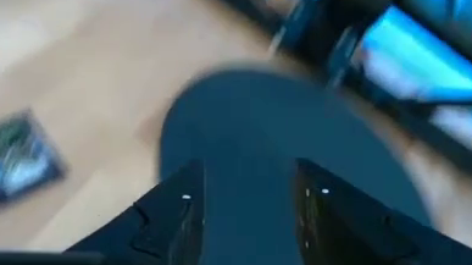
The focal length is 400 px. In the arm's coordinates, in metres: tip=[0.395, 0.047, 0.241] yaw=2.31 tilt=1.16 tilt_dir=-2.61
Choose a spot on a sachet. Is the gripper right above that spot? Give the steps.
Sachet: at (9, 155)
Spot straight below the gripper: below the picture
Offset right in the picture ≈ -0.084 m
Offset up in the picture ≈ 0.145 m
Picture right, in the arm's axes = (cos(yaw), sin(yaw)) = (cos(2.31), sin(2.31)) = (-0.674, 0.739)
Picture up, in the arm's axes = (-sin(yaw), cos(yaw)) = (-0.739, -0.674)
Move = offset right × picture right + offset up × picture up = -0.084 × (-0.674, 0.739) + 0.145 × (-0.739, -0.674) = (-0.051, -0.160) m
Goal = tip + move = (0.395, 0.047) + (-0.051, -0.160) = (0.344, -0.113) m
Distance to move = √((-0.051)² + (-0.160)²) = 0.168 m
Lined up (within 0.02 m)? 0.168 ≥ 0.02, so no
